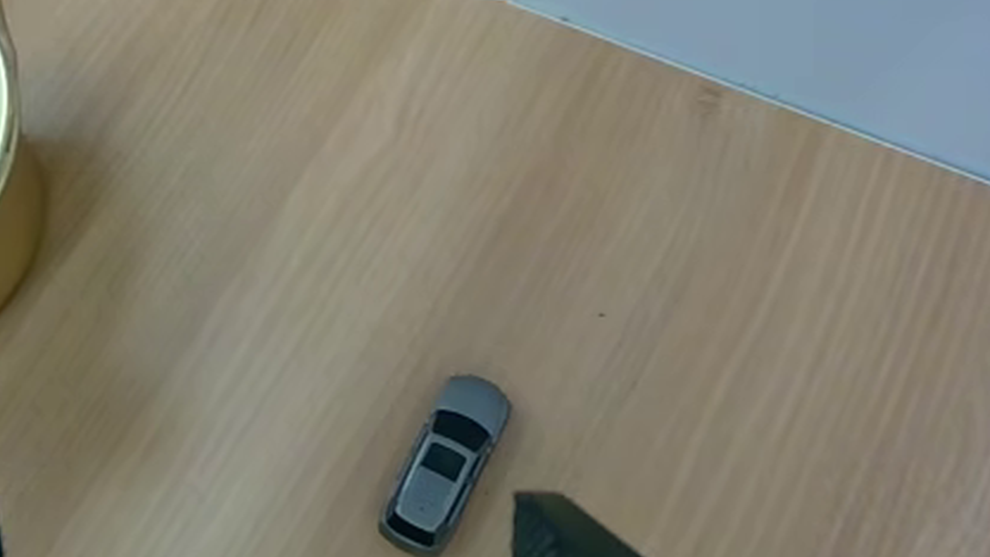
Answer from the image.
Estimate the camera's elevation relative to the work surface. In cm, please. 34.4
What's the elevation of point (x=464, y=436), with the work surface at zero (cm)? 1.9
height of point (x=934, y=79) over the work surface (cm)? 4.4
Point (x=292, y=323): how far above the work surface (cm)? 0.0
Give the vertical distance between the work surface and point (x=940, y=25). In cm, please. 7.1
